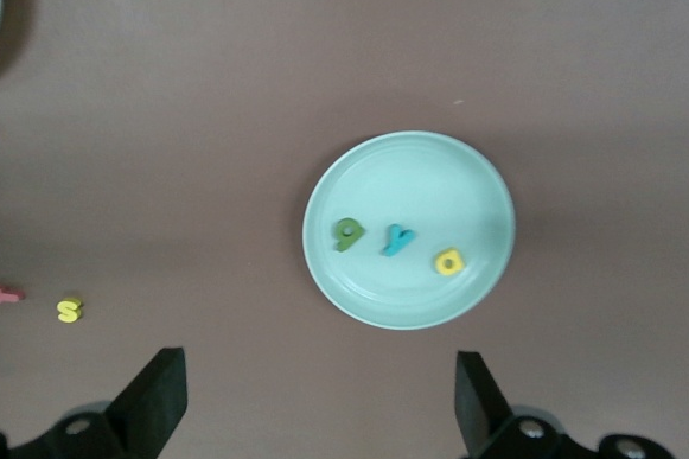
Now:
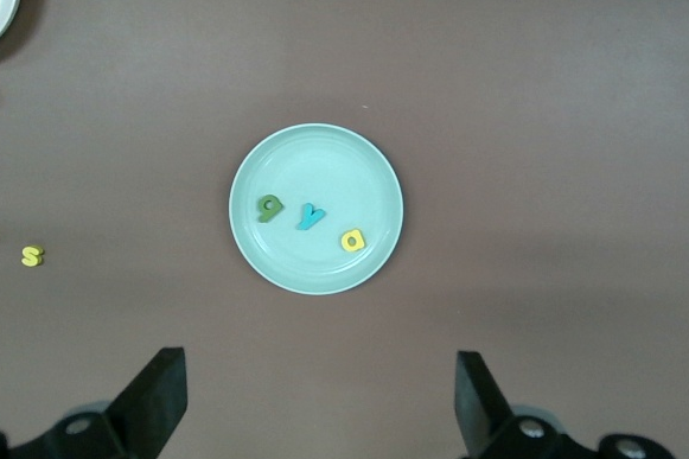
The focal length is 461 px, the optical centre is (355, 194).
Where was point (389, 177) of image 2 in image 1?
[493, 186]
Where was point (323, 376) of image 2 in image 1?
[418, 408]
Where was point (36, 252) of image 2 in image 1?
[73, 306]
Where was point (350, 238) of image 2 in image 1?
[446, 260]
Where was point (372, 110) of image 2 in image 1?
[468, 106]
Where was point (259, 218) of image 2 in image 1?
[335, 246]
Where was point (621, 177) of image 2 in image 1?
out of view
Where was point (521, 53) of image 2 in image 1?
[655, 19]
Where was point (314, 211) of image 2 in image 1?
[403, 233]
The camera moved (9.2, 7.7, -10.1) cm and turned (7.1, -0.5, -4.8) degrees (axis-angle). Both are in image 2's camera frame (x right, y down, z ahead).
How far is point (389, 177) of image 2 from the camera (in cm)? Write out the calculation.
In image 1: (493, 186)
Lens distortion: small
Corrected for the turn = (493, 186) rotated by (-7.1, 0.5, 4.8) degrees = (496, 255)
Parallax in x = 496 - 389 = 107 px
Pixels from centre = 496 - 355 = 141 px
Depth = (focal length × move right - pixels from centre × move ahead) / parallax = (461 × 9.2 - 141 × (-10.1)) / 107 = (4241.2 - (-1424.1)) / 107 = 5665.3 / 107 = 52.9 cm
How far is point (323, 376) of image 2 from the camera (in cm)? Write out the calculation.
In image 1: (418, 408)
Lens distortion: small
Corrected for the turn = (418, 408) rotated by (-7.1, 0.5, 4.8) degrees = (405, 488)
Parallax in y = 488 - 376 = 112 px
Pixels from centre = 488 - 194 = 294 px
Depth = (focal length × move down - pixels from centre × move ahead) / parallax = (461 × 7.7 - 294 × (-10.1)) / 112 = (3549.7 - (-2969.4)) / 112 = 6519.1 / 112 = 58.2 cm
